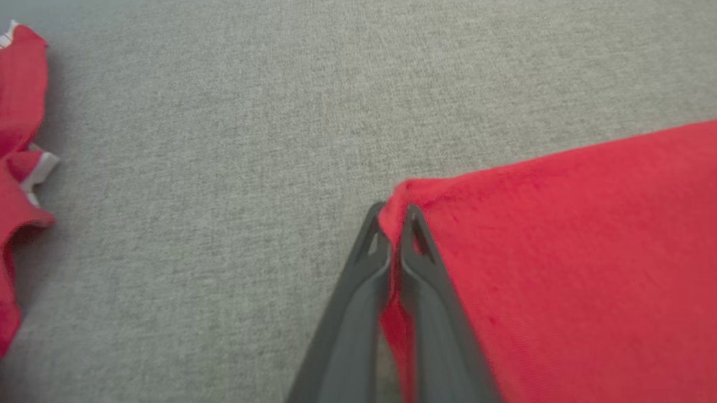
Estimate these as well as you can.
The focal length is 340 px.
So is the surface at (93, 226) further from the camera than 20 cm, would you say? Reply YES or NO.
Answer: NO
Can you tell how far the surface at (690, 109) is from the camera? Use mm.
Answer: 114 mm
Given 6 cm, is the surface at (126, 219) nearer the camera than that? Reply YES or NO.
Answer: NO
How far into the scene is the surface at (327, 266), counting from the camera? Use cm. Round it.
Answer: 10 cm
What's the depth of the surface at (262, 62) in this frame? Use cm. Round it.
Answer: 15 cm
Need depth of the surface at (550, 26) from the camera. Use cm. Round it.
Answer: 14 cm
